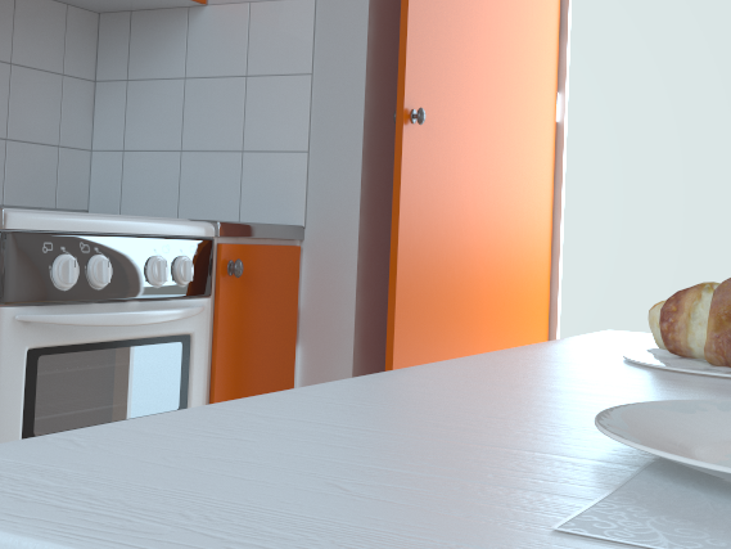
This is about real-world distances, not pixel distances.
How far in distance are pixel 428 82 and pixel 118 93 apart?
853 millimetres

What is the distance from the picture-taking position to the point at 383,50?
271 cm

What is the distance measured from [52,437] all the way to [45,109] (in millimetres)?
2591

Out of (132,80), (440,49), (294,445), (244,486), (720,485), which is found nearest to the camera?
(244,486)

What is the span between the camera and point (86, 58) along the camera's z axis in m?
2.96

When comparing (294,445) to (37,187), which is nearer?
(294,445)

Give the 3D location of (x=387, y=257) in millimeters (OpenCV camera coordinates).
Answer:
(53, -42, 2788)

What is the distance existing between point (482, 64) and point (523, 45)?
260 mm

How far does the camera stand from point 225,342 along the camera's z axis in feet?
7.99

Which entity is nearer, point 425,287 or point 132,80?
point 425,287

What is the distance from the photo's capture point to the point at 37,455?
0.36 m

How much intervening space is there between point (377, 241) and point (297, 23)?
1.83 ft

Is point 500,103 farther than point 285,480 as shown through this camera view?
Yes

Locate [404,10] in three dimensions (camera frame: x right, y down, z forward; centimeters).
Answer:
(9, -60, 257)

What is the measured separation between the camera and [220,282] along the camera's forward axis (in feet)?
7.89

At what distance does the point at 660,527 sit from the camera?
311 millimetres

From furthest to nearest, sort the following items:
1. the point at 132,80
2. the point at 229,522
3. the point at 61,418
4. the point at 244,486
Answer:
the point at 132,80 > the point at 61,418 > the point at 244,486 > the point at 229,522

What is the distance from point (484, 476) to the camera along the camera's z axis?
0.37m

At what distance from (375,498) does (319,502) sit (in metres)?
0.02

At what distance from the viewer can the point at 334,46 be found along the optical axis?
2670 mm

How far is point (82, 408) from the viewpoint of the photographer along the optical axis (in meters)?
2.05

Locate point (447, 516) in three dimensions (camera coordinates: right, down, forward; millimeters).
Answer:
(22, 64, 312)

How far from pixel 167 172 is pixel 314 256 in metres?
0.48
